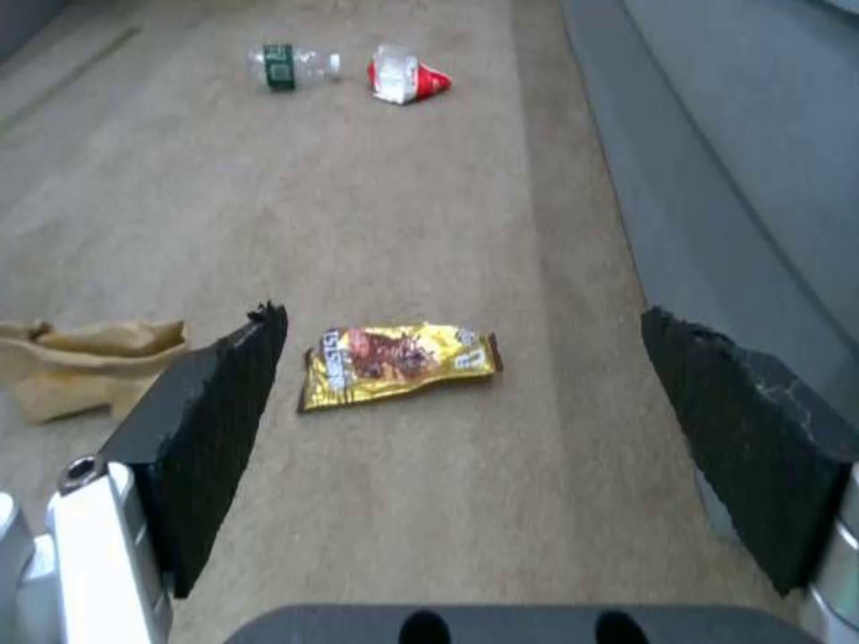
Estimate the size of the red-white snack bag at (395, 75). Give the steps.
Actual span: about 11.9 cm
Edge pixels: (372, 60), (427, 96)
Apparent span = sqrt((427 - 372)^2 + (96 - 60)^2) = 66 px
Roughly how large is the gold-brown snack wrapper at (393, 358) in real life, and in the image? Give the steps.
Actual span: about 19.6 cm
Edge pixels: (306, 372), (495, 342)
Apparent span = sqrt((495 - 306)^2 + (372 - 342)^2) = 191 px
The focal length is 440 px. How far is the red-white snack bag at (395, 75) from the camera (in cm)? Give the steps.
Distance = focal length * actual span / apparent span = 440 * 11.9 / 66 = 79.3 cm
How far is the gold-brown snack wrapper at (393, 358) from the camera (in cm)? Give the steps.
Distance = focal length * actual span / apparent span = 440 * 19.6 / 191 = 45.2 cm
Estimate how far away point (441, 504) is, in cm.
37.5
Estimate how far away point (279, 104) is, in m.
0.837
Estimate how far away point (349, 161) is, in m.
0.709
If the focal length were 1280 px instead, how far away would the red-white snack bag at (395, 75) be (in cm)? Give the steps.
Distance = focal length * actual span / apparent span = 1280 * 11.9 / 66 = 230.8 cm
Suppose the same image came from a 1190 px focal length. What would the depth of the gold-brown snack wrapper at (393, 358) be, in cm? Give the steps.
Distance = focal length * actual span / apparent span = 1190 * 19.6 / 191 = 122.1 cm
